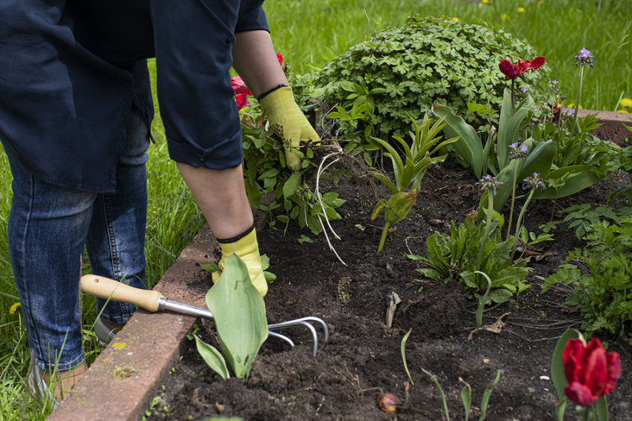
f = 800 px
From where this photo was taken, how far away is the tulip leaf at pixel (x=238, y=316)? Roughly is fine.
1.2m

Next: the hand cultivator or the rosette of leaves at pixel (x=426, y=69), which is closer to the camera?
the hand cultivator

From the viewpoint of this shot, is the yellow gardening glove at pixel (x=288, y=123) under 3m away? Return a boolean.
true

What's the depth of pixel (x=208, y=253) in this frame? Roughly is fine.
1.5m

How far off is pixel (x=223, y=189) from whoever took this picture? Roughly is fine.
1.2m

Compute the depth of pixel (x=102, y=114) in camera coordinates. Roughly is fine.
1.2m

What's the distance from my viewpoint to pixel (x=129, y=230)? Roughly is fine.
1.5m

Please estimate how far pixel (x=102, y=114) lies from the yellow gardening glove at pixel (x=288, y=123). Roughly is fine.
0.4m

